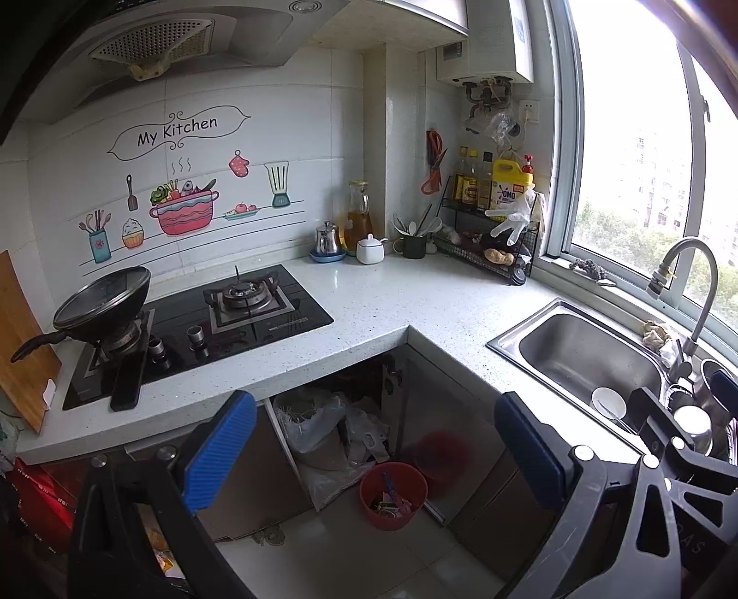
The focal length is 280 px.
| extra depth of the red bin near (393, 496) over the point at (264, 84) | 20.0 cm |
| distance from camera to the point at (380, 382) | 91.1 cm |
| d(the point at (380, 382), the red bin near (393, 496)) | 43.6 cm |
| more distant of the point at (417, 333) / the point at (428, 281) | The point at (428, 281) |
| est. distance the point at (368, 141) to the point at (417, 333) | 75.0 cm |
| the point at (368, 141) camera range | 91.4 cm |
